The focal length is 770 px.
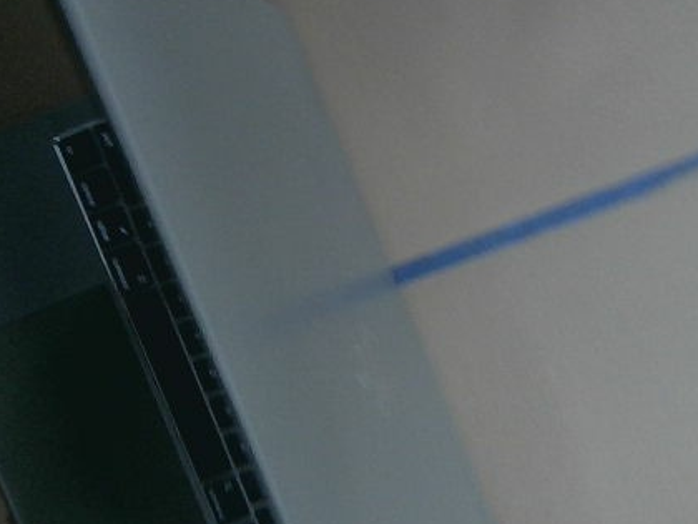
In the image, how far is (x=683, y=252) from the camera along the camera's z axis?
14.23 inches

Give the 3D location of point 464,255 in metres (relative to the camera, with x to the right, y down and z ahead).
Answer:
(0.055, -0.003, 0.367)

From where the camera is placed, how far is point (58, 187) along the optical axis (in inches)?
14.61

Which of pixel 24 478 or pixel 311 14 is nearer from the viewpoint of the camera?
pixel 311 14

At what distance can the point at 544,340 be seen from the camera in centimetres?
36.9

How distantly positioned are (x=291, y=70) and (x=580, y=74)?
13.5 centimetres

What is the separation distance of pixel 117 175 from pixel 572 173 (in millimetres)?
215

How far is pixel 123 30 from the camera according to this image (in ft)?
0.596

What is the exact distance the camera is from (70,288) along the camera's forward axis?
37.6 centimetres

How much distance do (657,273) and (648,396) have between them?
0.194ft

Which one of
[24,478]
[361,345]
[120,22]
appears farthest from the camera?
[24,478]

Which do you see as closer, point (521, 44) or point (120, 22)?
point (120, 22)

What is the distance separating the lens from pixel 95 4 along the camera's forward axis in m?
0.172

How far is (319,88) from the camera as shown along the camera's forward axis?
1.188 feet

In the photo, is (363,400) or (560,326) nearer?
(363,400)

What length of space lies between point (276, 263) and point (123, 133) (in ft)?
0.228

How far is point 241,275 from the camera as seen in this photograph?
0.646 ft

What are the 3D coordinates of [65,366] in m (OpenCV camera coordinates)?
(-0.137, 0.050, 0.378)

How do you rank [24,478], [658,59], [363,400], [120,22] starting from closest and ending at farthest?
[120,22] → [363,400] → [658,59] → [24,478]

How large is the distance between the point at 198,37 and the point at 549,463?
260 mm

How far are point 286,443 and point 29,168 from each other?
246 millimetres

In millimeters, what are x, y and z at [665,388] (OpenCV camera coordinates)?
(151, 60, 368)

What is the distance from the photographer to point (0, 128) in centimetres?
37.2
